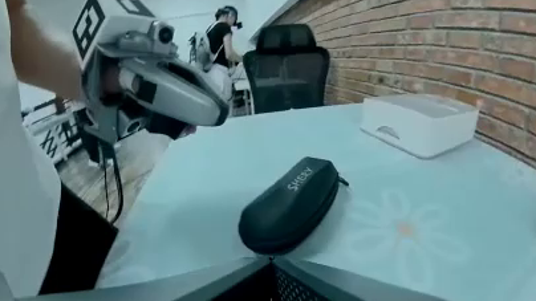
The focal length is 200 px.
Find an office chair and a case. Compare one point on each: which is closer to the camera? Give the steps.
Office chair: at (285, 65), depth ≈ 114.4 cm
Case: at (292, 206), depth ≈ 19.2 cm
Depths: 19.2 < 114.4
Closer: case
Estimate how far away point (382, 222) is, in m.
0.227
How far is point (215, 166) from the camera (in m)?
0.387
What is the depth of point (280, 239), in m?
0.169
